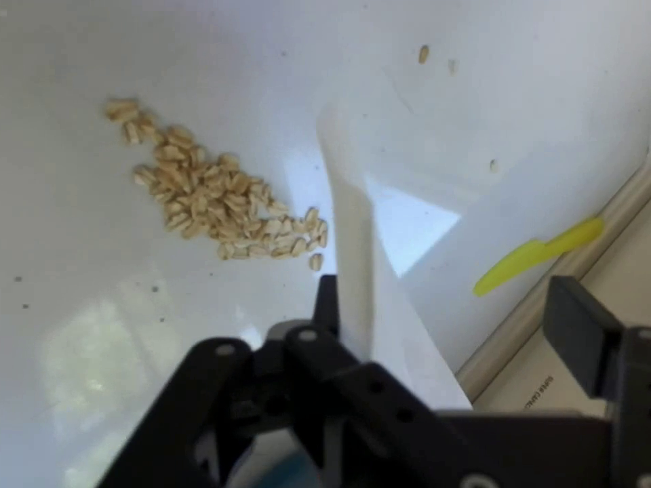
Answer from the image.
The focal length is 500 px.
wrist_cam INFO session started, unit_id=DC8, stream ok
What is the distance between the camera and the point at pixel (51, 325)? I need it in inches.
6.9

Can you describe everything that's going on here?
A glossy white surface is seen from above, with a heap of pale, oat-like flakes on it and a few stray bits scattered around. A bright yellow knife-like tool lies off to the right, near a raised edge. Black gripper parts fill the bottom of the view, with a pale, blurry strip sticking up from them.

What depth does the camera see point (100, 231) at? I need it in inches.
6.8

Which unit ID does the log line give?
DC8

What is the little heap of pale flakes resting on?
A shiny white surface

Compute the depth of point (242, 176) in camera coordinates. I need it in inches.
7.7

Estimate the camera's range to the yellow plastic knife at pixel (534, 256). I need it in inches.
14.6

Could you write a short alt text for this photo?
A black gripper hovers over a shiny white surface with a small pile of oat-like flakes and a yellow knife-shaped tool.

